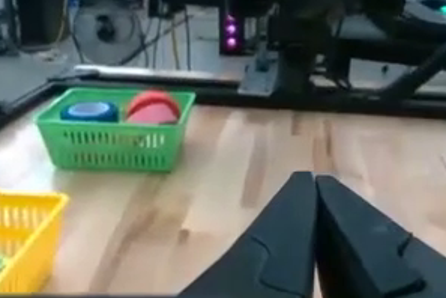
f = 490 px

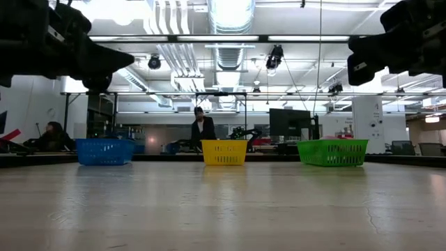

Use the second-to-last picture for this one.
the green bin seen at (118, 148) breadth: 14.4cm
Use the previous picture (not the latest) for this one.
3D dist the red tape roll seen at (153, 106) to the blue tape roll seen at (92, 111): 7.1cm
